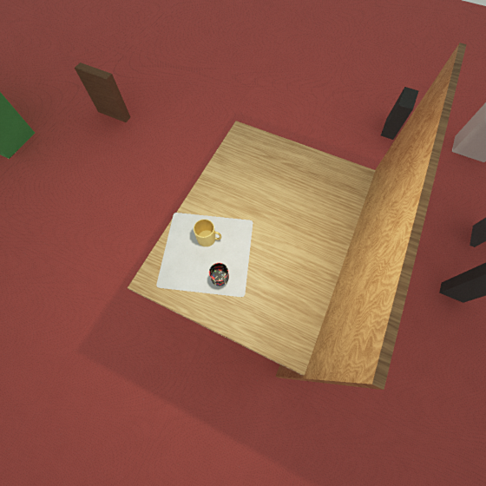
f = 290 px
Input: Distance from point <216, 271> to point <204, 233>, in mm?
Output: 175 millimetres
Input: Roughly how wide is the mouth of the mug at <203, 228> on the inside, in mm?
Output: 76 millimetres
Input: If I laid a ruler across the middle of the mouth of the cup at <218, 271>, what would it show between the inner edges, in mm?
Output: 71 millimetres
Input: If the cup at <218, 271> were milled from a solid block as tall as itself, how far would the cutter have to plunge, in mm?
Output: 66 millimetres
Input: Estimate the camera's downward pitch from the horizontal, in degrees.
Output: 66°
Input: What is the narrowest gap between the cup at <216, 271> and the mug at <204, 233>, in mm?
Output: 103 millimetres
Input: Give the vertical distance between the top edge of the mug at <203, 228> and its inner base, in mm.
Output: 92 millimetres
